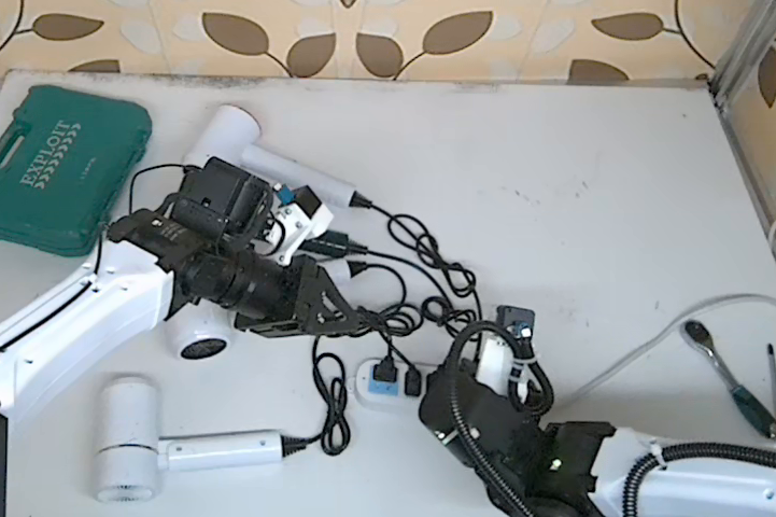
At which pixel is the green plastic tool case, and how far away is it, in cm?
(52, 173), 105.6 cm
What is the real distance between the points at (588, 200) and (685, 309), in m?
0.20
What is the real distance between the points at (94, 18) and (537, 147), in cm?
67.8
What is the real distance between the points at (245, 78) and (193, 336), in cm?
47.7
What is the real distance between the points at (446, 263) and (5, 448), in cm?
65.5
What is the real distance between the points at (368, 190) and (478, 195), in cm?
15.2
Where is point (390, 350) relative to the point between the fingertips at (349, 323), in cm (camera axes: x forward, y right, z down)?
6.4, 4.9, 4.2
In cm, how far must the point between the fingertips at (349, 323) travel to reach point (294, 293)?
10.8
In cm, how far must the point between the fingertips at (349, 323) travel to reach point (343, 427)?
15.5
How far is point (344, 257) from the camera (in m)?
1.01
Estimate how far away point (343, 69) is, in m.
1.25
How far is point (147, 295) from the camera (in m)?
0.58
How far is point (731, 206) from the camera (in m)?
1.09
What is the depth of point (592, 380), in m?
0.92
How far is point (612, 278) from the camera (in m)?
1.01
